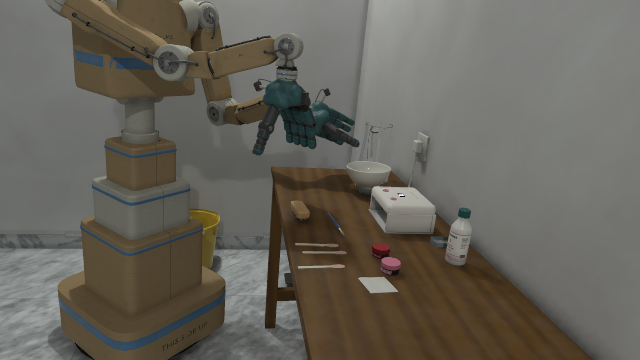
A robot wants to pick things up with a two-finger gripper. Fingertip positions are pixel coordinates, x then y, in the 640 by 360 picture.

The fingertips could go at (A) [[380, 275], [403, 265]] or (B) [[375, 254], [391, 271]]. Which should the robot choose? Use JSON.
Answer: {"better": "A", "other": "finger_hits_object"}

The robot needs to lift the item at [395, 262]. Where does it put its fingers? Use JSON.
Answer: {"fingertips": [[375, 266], [404, 272]]}

